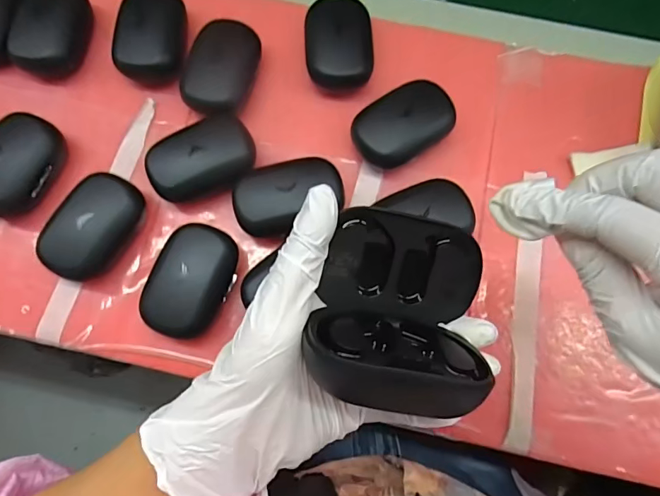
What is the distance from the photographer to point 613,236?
6.81 inches

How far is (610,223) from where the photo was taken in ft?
0.566

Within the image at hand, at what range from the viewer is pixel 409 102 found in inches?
13.87

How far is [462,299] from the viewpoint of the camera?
0.239 meters

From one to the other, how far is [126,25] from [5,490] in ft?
1.143

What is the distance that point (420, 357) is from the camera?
0.197m

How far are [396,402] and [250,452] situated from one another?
0.069m

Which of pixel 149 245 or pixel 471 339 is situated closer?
pixel 471 339

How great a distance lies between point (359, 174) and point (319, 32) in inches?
4.86

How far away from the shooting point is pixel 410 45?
1.304 feet

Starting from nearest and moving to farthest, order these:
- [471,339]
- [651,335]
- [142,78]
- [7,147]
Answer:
[651,335], [471,339], [7,147], [142,78]

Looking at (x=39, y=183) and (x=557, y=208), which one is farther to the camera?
(x=39, y=183)

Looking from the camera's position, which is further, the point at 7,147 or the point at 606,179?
the point at 7,147

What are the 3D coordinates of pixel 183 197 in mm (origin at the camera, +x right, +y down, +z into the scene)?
(-116, -40, 354)

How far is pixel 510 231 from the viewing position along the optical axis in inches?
8.16

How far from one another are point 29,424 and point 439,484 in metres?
1.024

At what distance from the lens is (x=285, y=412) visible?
202 millimetres

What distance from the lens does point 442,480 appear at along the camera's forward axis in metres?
0.287

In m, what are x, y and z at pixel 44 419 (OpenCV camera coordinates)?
(-0.614, 0.368, 0.975)

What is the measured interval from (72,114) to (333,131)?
0.232m

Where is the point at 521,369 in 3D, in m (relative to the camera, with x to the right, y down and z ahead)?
(0.147, 0.092, 0.343)

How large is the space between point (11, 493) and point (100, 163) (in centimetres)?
24.7

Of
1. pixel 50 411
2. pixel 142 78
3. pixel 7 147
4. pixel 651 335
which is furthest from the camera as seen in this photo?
pixel 50 411
